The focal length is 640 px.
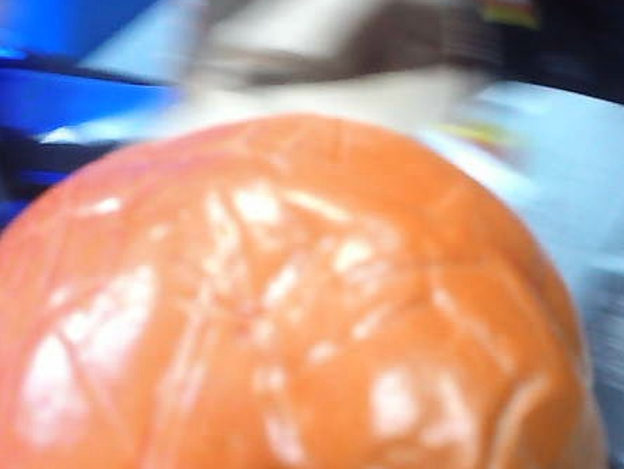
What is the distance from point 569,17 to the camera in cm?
45.5

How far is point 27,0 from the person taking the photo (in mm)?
534

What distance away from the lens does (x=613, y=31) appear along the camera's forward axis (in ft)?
1.446

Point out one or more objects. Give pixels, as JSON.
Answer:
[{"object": "glossy reddish-orange fruit", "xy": [260, 359]}]

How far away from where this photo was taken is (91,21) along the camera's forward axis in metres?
0.582

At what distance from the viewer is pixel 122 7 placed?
1.941ft

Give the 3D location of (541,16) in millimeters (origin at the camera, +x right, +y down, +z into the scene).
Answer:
(168, -160, 463)

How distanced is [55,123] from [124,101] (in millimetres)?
30

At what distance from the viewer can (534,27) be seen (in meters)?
0.462

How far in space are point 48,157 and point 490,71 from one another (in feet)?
1.069

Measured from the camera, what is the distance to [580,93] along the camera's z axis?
44.3cm

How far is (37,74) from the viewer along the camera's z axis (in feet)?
0.876

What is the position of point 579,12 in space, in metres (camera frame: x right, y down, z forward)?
(0.192, -0.160, 0.453)
